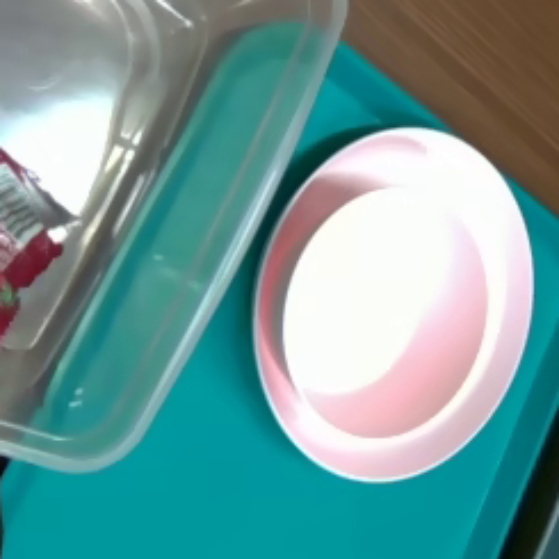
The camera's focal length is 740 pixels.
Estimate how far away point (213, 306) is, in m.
0.235
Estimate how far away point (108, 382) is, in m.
0.267
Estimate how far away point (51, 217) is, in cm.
28.4
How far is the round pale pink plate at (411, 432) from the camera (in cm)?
39.0
